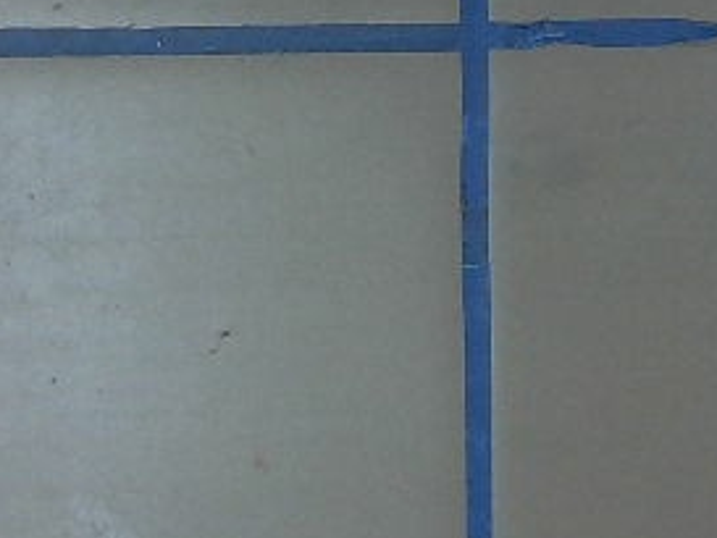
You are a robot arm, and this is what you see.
Input: Depth estimate for the spot at pixel column 19, row 484, please. Roughly is fine.
Output: 0.50 m
Input: the depth at the spot at pixel column 697, row 436? Roughly is fine.
Output: 0.46 m
Input: I'd like the distance from the camera to the spot at pixel column 240, row 352. Roughly is fine.
Output: 0.47 m
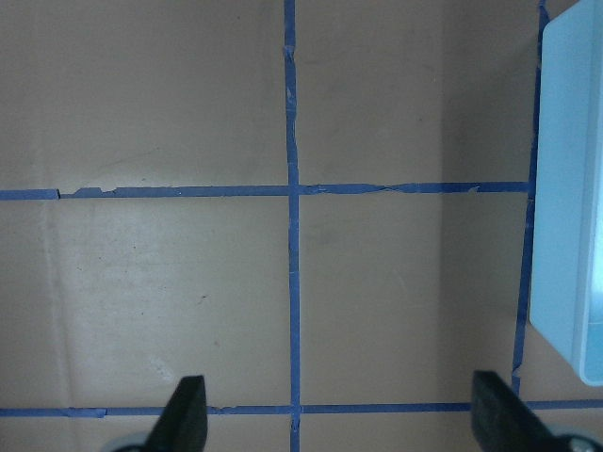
Input: Depth estimate for the spot at pixel column 575, row 230, please. Roughly is fine.
Output: 0.37 m
Input: the depth at the spot at pixel column 550, row 359? Roughly is fine.
Output: 0.47 m
Input: I'd like the distance from the camera to the spot at pixel column 371, row 282. Roughly is fine.
Output: 0.45 m
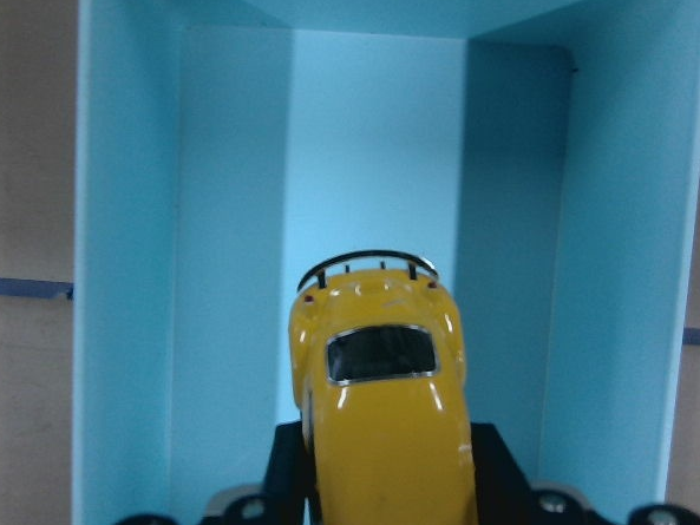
Input: Depth estimate for the spot at pixel column 24, row 92, please. Roughly is fine.
Output: 0.30 m
Input: the depth at the spot at pixel column 509, row 227? Roughly is fine.
Output: 0.31 m
Input: I'd like the distance from the camera to the spot at pixel column 548, row 152. Roughly is fine.
Output: 0.31 m
